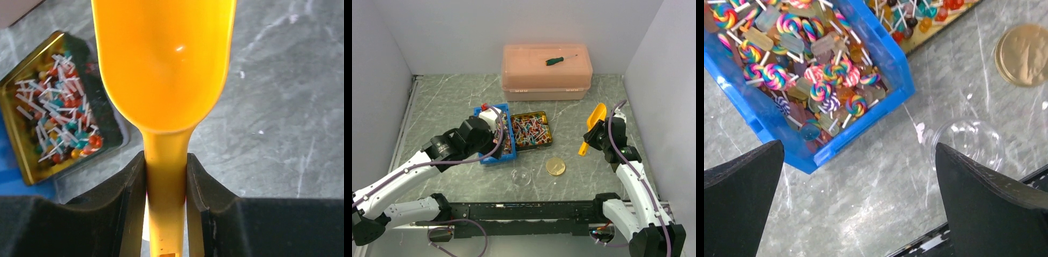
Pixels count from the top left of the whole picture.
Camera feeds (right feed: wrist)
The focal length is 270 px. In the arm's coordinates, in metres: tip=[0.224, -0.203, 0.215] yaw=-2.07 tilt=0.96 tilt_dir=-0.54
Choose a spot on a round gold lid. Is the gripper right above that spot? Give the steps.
Round gold lid: at (1028, 54)
Going straight down, the gripper lands at: (855, 140)
Gap right in the picture: about 0.229 m
Gap up in the picture: about 0.117 m
Picture right, in the arm's axes = (cos(yaw), sin(yaw)) = (cos(-2.07), sin(-2.07)) = (-0.479, -0.878)
Picture up, in the arm's axes = (-sin(yaw), cos(yaw)) = (0.878, -0.479)
Move = gap right * picture right + gap up * picture up = 0.229 * (-0.479, -0.878) + 0.117 * (0.878, -0.479) = (-0.007, -0.257) m
Target = tip + move = (0.224, -0.203) + (-0.007, -0.257) = (0.217, -0.460) m
Length of the move = sqrt((-0.007)^2 + (-0.257)^2) = 0.257 m
Lined up (within 0.02 m)? 0.257 >= 0.02, so no
